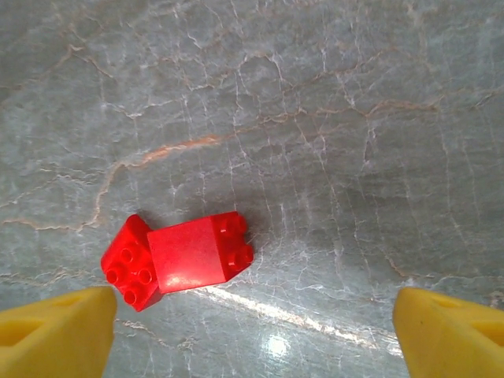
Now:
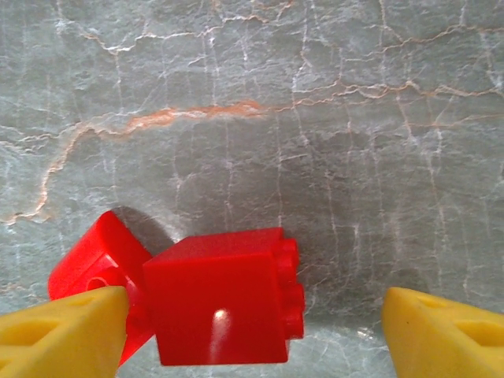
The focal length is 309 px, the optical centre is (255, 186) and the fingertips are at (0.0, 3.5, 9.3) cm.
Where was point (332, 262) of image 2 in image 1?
[270, 230]
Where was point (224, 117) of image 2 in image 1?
[197, 146]
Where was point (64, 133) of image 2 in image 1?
[107, 169]
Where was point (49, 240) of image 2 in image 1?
[101, 238]
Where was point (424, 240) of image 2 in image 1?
[324, 208]
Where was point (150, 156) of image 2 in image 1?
[157, 176]
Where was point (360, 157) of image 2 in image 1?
[278, 159]
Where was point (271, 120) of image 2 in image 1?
[223, 144]
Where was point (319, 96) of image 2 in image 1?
[249, 126]
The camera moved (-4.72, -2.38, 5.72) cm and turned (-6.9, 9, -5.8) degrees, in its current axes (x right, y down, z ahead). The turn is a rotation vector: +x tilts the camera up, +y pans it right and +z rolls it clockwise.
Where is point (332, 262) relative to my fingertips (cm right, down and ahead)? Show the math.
Same point in image 1: (270, 230)
Lens distortion: small
With the camera's turn undone = (270, 230) rotated by (6.9, -9, 5.8) degrees = (219, 191)
Disparity in x = 219 − 332 = -113 px
Pixels from centre = 219 − 255 = -36 px
Depth = (focal length × move right − pixels from centre × move ahead) ÷ disparity = (309 × (-4.72) − (-36) × 5.72) ÷ (-113) = (-1458.48 − (-205.92)) ÷ (-113) = -1252.56 ÷ (-113) = 11.1 cm
Right of the camera = (x − centre x) × depth ÷ focal length = (332 − 255) × 11.1 ÷ 309 = 2.8 cm
Down from the camera = (y − centre y) × depth ÷ focal length = (262 − 186) × 11.1 ÷ 309 = 2.7 cm
Offset = (right, down, depth) − fingertips = (2.8, 2.7, 11.1) − (0.0, 3.5, 9.3) = (2.8, -0.8, 1.8) cm
Would the fingertips close on that exact spot? no
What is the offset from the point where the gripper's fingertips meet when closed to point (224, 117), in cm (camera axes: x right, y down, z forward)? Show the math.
Same point in image 1: (197, 146)
Lens distortion: small
With the camera's turn undone = (197, 146) rotated by (6.9, -9, 5.8) degrees = (149, 96)
Disparity in x = 149 − 224 = -75 px
Pixels from centre = 149 − 255 = -106 px
Depth = (focal length × move right − pixels from centre × move ahead) ÷ disparity = (309 × (-4.72) − (-106) × 5.72) ÷ (-75) = (-1458.48 − (-606.32)) ÷ (-75) = -852.16 ÷ (-75) = 11.4 cm
Right of the camera = (x − centre x) × depth ÷ focal length = (224 − 255) × 11.4 ÷ 309 = -1.1 cm
Down from the camera = (y − centre y) × depth ÷ focal length = (117 − 186) × 11.4 ÷ 309 = -2.5 cm
Offset = (right, down, depth) − fingertips = (-1.1, -2.5, 11.4) − (0.0, 3.5, 9.3) = (-1.1, -6.0, 2.1) cm
Would the fingertips close on that exact spot? no
